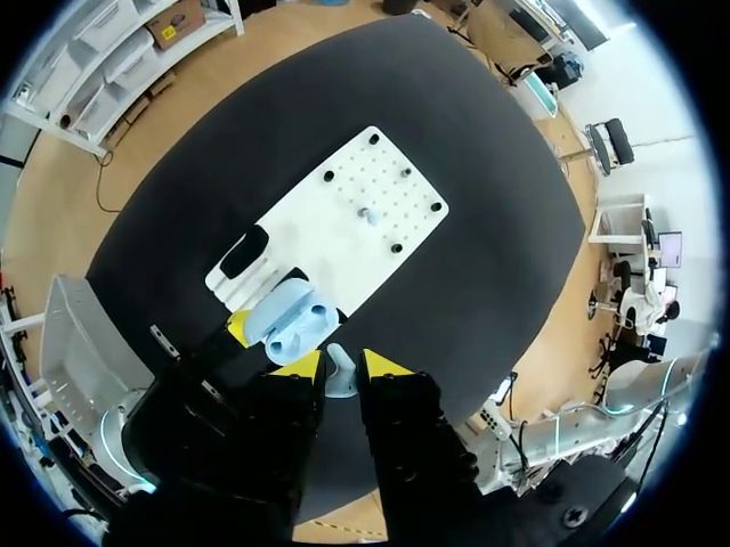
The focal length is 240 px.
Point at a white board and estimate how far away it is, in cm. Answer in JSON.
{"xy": [321, 230], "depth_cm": 27.9}
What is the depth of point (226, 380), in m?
0.27
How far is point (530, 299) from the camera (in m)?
0.36
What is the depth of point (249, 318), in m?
0.12
